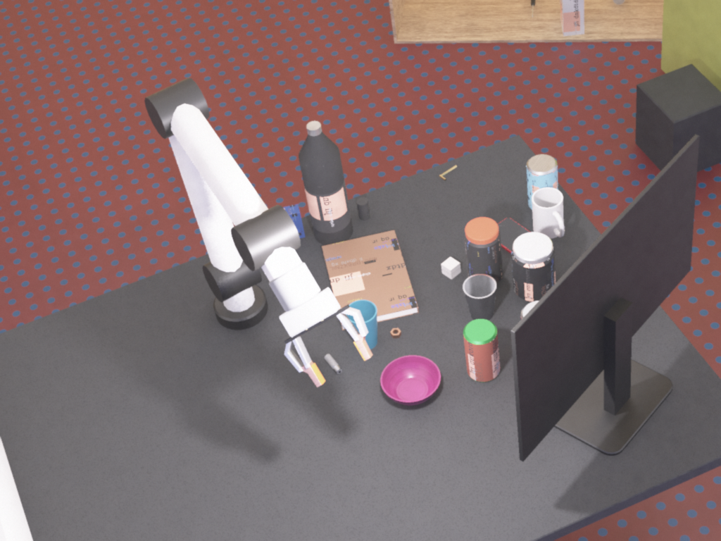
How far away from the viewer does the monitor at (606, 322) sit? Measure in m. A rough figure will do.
2.6 m
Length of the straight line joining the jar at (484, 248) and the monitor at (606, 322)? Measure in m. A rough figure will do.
0.4 m
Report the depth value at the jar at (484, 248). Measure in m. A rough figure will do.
2.9 m
